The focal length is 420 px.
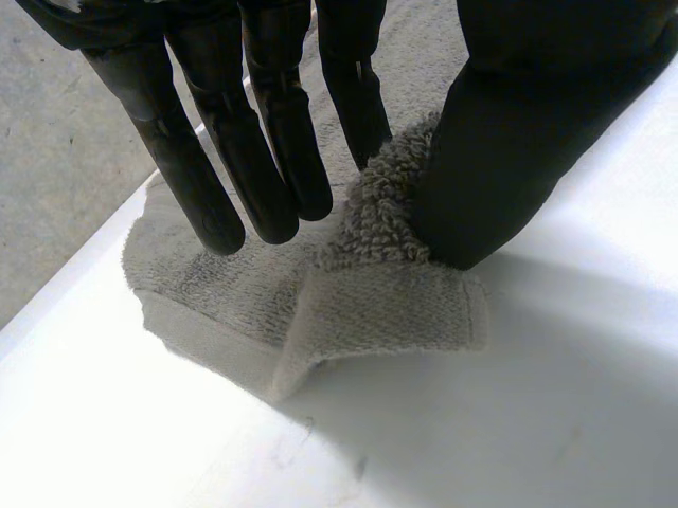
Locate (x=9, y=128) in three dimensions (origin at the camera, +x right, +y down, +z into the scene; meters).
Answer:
(-0.409, -0.160, 0.510)

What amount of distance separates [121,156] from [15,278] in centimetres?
21.4

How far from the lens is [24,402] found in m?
0.32

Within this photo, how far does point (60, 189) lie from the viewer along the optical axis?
0.55 metres

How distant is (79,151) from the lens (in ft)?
1.82

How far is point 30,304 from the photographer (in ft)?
1.74

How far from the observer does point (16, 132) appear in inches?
20.24

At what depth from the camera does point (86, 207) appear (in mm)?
574

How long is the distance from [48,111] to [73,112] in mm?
28

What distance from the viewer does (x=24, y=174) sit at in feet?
1.73

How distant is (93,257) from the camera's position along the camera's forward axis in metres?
0.49

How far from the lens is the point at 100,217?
22.97 inches

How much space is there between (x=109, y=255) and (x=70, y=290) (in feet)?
0.18

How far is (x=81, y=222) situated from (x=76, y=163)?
8.1 centimetres

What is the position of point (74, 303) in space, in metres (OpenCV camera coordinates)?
(-0.261, 0.045, 0.406)

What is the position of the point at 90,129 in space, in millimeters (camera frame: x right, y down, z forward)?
(-337, -173, 556)
